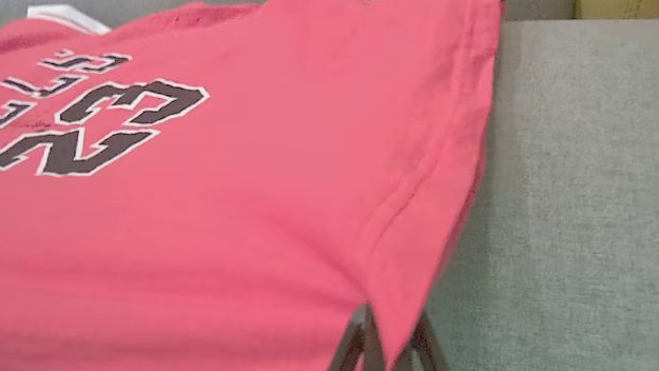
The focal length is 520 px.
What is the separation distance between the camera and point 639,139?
20.5cm

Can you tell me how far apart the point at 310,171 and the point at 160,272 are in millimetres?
61

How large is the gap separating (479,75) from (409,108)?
0.040 metres

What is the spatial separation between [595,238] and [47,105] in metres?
0.262

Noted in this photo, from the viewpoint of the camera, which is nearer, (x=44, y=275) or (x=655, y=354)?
(x=655, y=354)

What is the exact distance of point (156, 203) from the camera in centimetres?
19.9

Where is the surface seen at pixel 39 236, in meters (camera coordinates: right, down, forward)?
(-0.103, 0.019, 0.195)

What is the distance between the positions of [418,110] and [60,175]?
0.148 metres

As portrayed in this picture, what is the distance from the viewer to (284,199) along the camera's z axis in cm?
17.9

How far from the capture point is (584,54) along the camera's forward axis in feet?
0.827

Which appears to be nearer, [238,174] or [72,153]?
[238,174]

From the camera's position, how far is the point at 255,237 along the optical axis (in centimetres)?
17.2

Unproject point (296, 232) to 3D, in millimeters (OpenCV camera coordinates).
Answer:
(-10, 15, 166)

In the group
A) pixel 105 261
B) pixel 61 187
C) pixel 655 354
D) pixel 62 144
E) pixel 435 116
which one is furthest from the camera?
pixel 62 144

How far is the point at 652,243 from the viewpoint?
0.566 feet

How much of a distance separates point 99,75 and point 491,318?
0.243m

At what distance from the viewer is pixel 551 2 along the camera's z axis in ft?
1.383

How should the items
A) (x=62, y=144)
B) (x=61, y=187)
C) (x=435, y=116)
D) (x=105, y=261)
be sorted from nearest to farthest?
1. (x=105, y=261)
2. (x=435, y=116)
3. (x=61, y=187)
4. (x=62, y=144)

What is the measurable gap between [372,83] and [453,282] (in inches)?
3.71

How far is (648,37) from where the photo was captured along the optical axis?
0.259 m

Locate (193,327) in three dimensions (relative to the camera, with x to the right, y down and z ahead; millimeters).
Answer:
(-39, 41, 150)

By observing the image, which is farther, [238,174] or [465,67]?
[465,67]

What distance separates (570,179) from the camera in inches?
7.78
